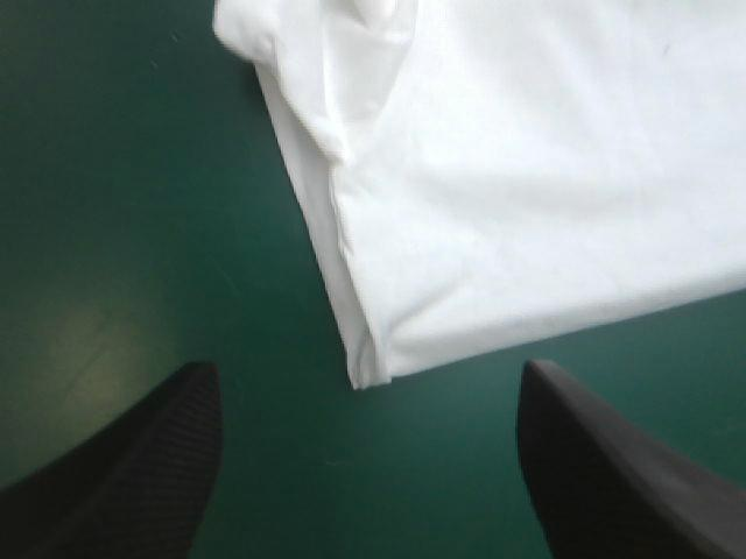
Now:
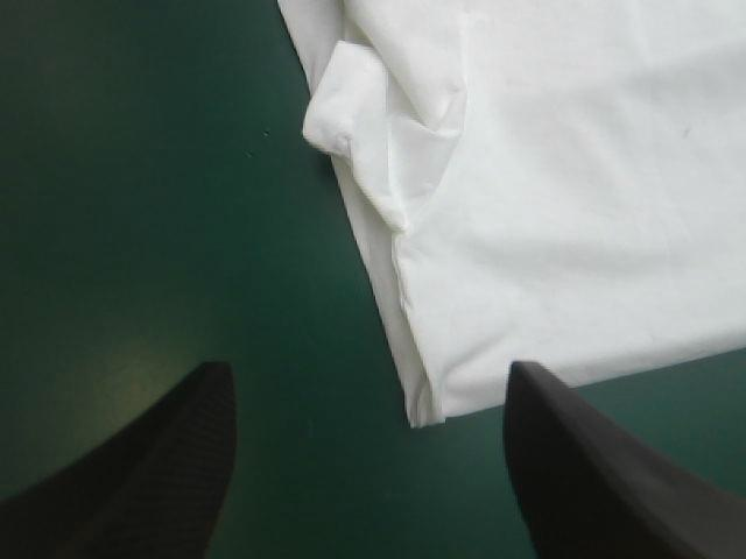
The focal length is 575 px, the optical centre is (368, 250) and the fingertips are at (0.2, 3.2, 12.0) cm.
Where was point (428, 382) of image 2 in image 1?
[371, 339]
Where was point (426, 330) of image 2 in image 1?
[369, 279]
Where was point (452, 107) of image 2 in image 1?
[401, 6]
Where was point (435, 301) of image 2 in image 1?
[379, 245]
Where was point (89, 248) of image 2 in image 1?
out of view
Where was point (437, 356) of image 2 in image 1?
[382, 310]
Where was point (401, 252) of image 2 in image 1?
[340, 186]
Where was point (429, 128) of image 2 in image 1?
[373, 32]
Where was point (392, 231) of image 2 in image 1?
[329, 161]
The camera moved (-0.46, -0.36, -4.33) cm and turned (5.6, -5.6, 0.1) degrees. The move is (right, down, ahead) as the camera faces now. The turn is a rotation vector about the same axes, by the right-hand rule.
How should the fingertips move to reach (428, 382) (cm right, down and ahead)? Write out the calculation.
Match in image 1: (371, 339)
Lens distortion: small
Corrected for the turn = (371, 339) rotated by (-5.6, 5.6, -0.1) degrees = (428, 398)
Parallax in y = 398 - 382 = 16 px
Pixels from centre = 398 - 250 = 148 px
Depth = (focal length × move down - pixels from centre × move ahead) / parallax = (575 × (-0.36) - 148 × (-4.33)) / 16 = (-207 - (-640.84)) / 16 = 433.84 / 16 = 27.1 cm
Right of the camera = (x - centre x) × depth / focal length = (428 - 368) × 27.1 / 575 = 2.8 cm
Down from the camera = (y - centre y) × depth / focal length = (382 - 250) × 27.1 / 575 = 6.2 cm
Offset = (right, down, depth) - fingertips = (2.8, 6.2, 27.1) - (0.2, 3.2, 12.0) = (2.6, 3.0, 15.1) cm
Between the fingers? no
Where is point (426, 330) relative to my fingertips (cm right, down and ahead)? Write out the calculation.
Match in image 1: (369, 279)
Lens distortion: small
Corrected for the turn = (369, 279) rotated by (-5.6, 5.6, -0.1) degrees = (426, 336)
Parallax in y = 336 - 330 = 6 px, too small to triangulate
Estimated depth ≈ 27.4 cm
Right of the camera = (x - centre x) × depth / focal length = (426 - 368) × 27.4 / 575 = 2.8 cm
Down from the camera = (y - centre y) × depth / focal length = (330 - 250) × 27.4 / 575 = 3.8 cm
Offset = (right, down, depth) - fingertips = (2.8, 3.8, 27.4) - (0.2, 3.2, 12.0) = (2.6, 0.6, 15.4) cm
Between the fingers? no
